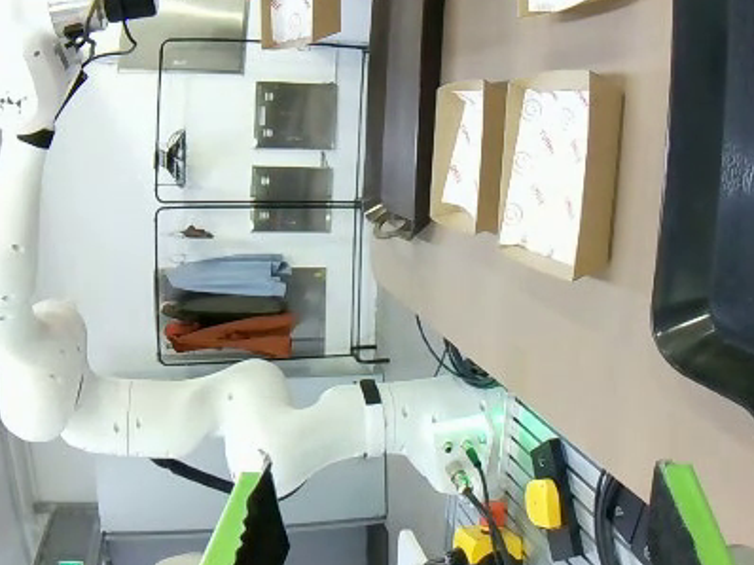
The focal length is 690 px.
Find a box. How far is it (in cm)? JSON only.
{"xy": [557, 194], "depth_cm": 49.2}
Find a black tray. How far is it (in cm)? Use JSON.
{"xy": [391, 162], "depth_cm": 96.9}
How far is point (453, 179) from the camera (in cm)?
71.2
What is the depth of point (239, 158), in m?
3.936
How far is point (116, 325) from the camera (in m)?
3.857
